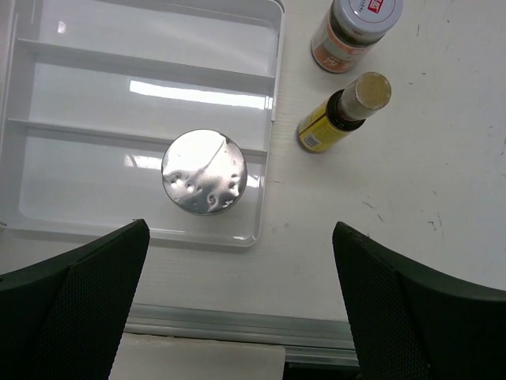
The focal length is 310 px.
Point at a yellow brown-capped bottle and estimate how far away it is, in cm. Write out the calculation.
Location: (341, 115)
Edge pixels: (331, 97), (357, 128)
Apparent size = √((357 - 331)² + (128 - 97)²) = 40 px
Physical size ≈ 3.5 cm
Depth = focal length × physical size / apparent size = 310 × 3.5 / 40 = 27.1 cm
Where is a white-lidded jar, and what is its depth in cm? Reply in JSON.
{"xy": [356, 27], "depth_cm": 28.1}
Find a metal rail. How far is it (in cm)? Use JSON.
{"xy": [238, 324], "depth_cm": 35.9}
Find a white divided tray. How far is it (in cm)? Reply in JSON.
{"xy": [151, 75], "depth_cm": 34.7}
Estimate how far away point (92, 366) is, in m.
0.099
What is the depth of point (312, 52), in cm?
36.6
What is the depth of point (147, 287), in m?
0.348
